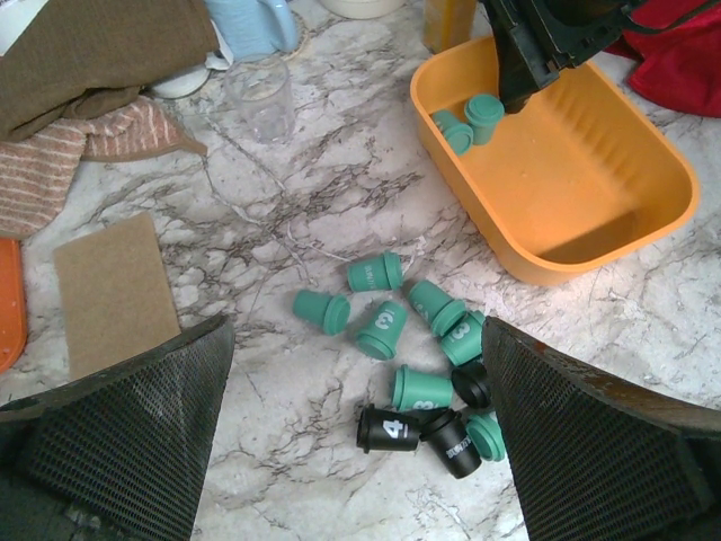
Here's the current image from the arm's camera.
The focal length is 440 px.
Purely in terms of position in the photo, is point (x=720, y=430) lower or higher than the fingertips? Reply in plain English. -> In the photo, point (x=720, y=430) appears lower than the fingertips.
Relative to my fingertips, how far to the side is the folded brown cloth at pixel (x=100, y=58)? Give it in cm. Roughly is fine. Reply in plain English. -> Centering the tool tip on the folded brown cloth calls for a sideways translation of 24 centimeters left.
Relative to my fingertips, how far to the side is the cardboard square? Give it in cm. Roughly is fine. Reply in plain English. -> Centering the tool tip on the cardboard square calls for a sideways translation of 23 centimeters left.
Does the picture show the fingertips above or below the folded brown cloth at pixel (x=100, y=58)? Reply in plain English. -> In the picture, the fingertips are below the folded brown cloth at pixel (x=100, y=58).
